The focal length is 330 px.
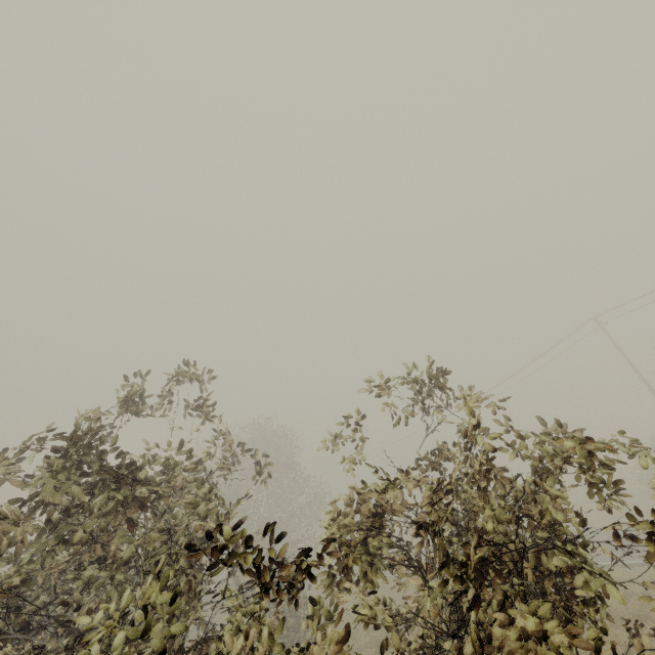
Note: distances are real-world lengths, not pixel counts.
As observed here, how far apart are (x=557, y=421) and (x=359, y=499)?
214cm

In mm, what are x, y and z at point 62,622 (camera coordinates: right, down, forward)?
(-2785, 3108, 3447)

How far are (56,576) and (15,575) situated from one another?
49.9 inches

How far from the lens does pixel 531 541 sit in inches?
106

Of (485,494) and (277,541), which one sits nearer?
(277,541)

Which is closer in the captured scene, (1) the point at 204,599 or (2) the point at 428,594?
(2) the point at 428,594

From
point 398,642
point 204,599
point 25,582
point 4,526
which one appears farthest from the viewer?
point 204,599

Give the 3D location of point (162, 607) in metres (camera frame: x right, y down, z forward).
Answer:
(-1.90, 3.22, 3.77)

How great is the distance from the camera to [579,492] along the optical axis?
31.5 metres

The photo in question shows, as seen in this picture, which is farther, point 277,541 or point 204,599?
point 204,599

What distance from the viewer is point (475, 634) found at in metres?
1.91

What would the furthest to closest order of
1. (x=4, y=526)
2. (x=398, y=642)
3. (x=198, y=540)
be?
(x=198, y=540) → (x=4, y=526) → (x=398, y=642)

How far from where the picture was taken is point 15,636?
11.5 feet

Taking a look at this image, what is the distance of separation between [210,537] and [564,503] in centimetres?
235

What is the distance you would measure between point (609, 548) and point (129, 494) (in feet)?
66.5

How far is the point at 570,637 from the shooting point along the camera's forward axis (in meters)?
1.79

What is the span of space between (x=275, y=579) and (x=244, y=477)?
13334mm

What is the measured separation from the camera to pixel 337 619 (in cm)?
148

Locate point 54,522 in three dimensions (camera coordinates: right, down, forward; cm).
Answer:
(-340, 243, 408)

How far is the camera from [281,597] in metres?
1.63

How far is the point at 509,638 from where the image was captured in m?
1.86

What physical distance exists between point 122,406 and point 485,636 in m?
5.23

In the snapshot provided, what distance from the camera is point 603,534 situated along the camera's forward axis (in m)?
16.9
